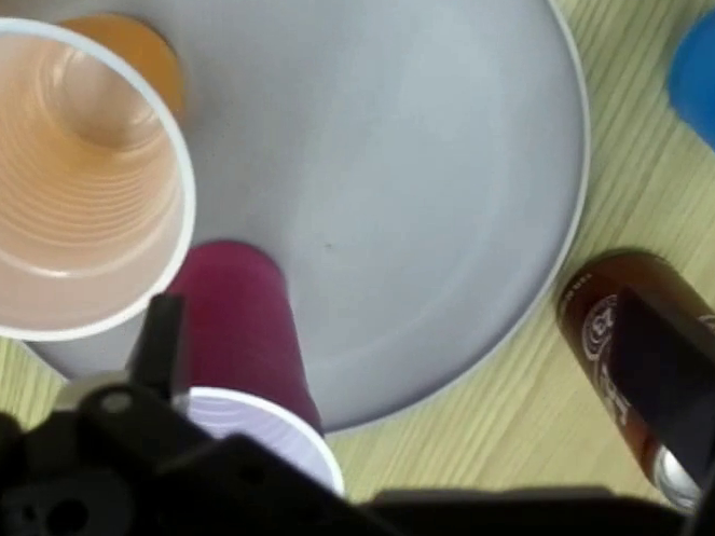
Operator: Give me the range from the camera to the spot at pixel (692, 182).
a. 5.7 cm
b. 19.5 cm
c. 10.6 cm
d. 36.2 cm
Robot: d
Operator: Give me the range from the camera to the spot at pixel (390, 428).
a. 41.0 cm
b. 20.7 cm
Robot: a
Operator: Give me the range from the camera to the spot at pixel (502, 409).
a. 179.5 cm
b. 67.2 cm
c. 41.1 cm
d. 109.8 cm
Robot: c
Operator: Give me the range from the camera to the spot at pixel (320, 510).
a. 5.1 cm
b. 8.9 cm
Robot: b
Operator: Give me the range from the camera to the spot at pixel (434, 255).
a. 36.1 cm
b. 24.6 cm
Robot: a
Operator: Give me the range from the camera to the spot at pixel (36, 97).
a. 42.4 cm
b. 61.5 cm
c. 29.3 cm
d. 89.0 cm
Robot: c
